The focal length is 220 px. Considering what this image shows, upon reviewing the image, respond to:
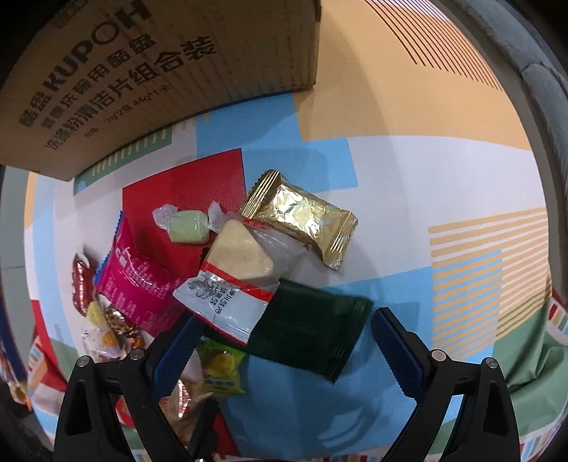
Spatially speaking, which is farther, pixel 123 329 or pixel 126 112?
pixel 123 329

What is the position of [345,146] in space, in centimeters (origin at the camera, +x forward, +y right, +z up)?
(10.2, 3.0, 5.0)

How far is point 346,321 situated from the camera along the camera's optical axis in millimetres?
102

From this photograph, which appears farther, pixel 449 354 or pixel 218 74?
pixel 449 354

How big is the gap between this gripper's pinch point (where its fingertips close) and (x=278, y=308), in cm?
2.6

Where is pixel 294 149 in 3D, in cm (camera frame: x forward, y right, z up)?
(10.4, 0.4, 4.8)

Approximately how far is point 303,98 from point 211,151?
0.059 m

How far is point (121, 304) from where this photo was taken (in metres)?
0.083

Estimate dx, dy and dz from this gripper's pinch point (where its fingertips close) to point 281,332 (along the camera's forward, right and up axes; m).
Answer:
(-0.024, -0.004, -0.008)

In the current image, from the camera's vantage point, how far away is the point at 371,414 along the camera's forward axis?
0.104 meters

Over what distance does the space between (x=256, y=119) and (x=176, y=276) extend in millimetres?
94

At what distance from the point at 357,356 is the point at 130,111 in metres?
0.174

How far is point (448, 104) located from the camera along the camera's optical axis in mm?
95

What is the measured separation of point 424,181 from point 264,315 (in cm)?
11.1

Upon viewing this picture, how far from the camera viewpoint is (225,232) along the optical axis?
0.313ft

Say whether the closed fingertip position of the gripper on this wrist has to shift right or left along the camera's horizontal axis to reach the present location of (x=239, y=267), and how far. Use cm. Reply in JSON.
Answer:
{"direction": "left", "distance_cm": 2.2}

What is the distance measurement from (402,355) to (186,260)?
11.4 cm

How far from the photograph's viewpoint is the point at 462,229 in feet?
0.320

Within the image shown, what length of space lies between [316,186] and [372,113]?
0.056 m

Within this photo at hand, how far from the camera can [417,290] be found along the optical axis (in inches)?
3.97

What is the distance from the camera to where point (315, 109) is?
0.335 feet

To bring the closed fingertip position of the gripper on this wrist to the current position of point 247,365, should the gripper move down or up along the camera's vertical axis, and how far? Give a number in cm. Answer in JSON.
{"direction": "down", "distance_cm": 3.1}

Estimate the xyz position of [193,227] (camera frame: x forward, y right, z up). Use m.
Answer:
(0.102, -0.047, 0.009)

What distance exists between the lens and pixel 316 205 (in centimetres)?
9.5

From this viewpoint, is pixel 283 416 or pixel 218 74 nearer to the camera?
pixel 218 74
